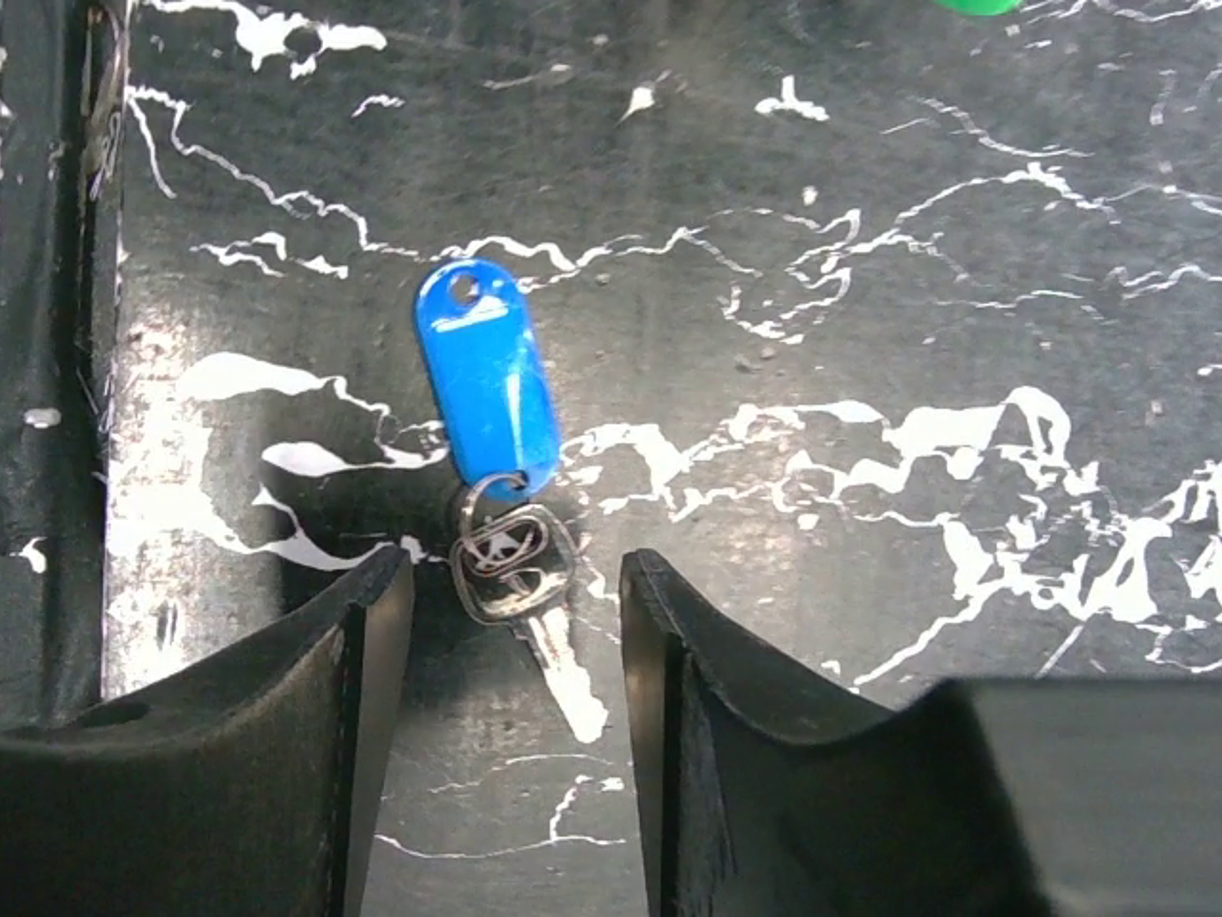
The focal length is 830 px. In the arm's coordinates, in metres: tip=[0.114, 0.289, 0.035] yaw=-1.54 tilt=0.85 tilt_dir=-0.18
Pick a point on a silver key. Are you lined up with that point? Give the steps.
Silver key: pixel (510, 558)
Where the gripper would land if lowered vertically: (492, 549)
Offset right in the picture ≈ 0.003 m
Offset up in the picture ≈ -0.002 m
Picture right, in the arm's axes = (cos(yaw), sin(yaw)) = (cos(-1.54), sin(-1.54)) = (0.031, -1.000)
Picture up, in the arm's axes = (-sin(yaw), cos(yaw)) = (1.000, 0.031)
Move = offset right × picture right + offset up × picture up = 0.003 × (0.031, -1.000) + (-0.002) × (1.000, 0.031) = (-0.002, -0.003) m
New position = tip + move = (0.114, 0.289) + (-0.002, -0.003) = (0.112, 0.286) m
Length of the move = √((-0.002)² + (-0.003)²) = 0.004 m
Lined up (within 0.02 m)? 0.004 < 0.02, so yes
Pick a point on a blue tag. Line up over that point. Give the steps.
Blue tag: pixel (472, 316)
Where the gripper would land if lowered vertically: (492, 549)
Offset right in the picture ≈ -0.005 m
Offset up in the picture ≈ 0.047 m
Picture right, in the arm's axes = (cos(yaw), sin(yaw)) = (cos(-1.54), sin(-1.54)) = (0.031, -1.000)
Picture up, in the arm's axes = (-sin(yaw), cos(yaw)) = (1.000, 0.031)
Move = offset right × picture right + offset up × picture up = -0.005 × (0.031, -1.000) + 0.047 × (1.000, 0.031) = (0.047, 0.006) m
New position = tip + move = (0.114, 0.289) + (0.047, 0.006) = (0.161, 0.295) m
Length of the move = √(0.047² + 0.006²) = 0.047 m
Already lined up (within 0.02 m)? 0.047 ≥ 0.02, so no
